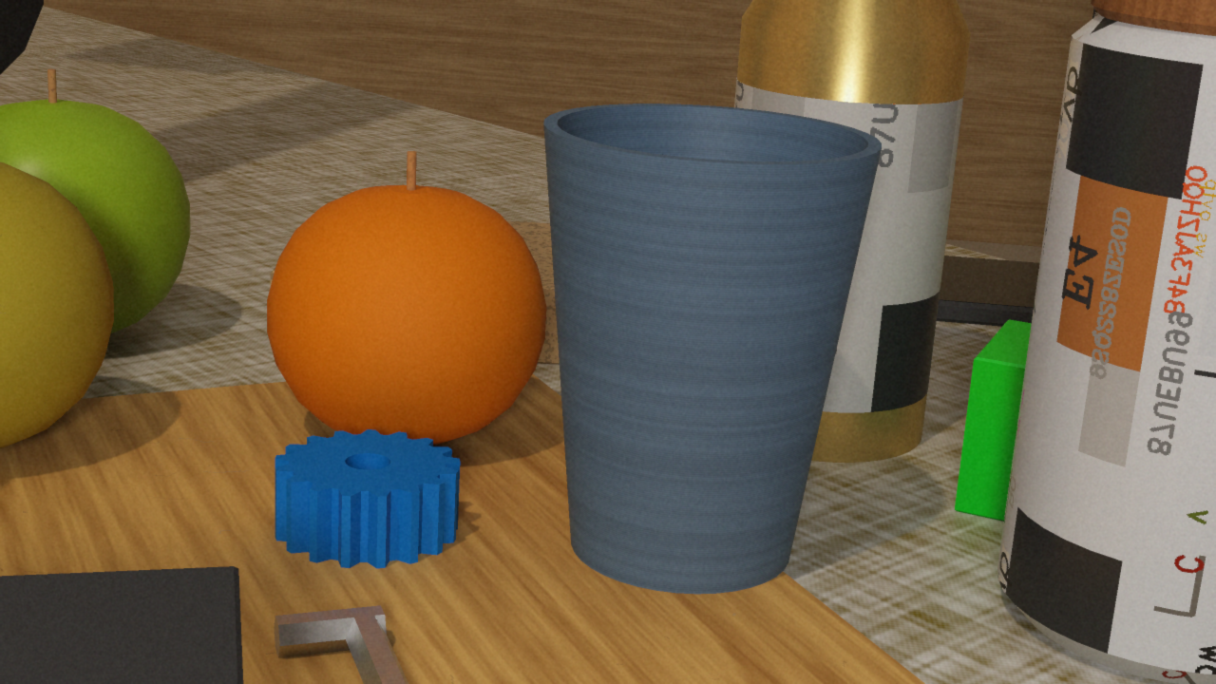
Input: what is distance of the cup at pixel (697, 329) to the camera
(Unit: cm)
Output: 34.7
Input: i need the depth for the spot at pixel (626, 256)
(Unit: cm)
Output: 34.6
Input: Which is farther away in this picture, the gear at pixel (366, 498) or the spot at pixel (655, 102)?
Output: spot at pixel (655, 102)
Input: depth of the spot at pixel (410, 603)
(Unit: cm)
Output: 36.0
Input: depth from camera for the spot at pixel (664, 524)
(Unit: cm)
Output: 36.7
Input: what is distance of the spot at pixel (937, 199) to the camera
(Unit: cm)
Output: 45.5
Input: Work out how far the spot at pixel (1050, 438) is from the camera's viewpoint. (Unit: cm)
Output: 35.4
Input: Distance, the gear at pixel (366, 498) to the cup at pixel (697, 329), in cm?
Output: 8.7
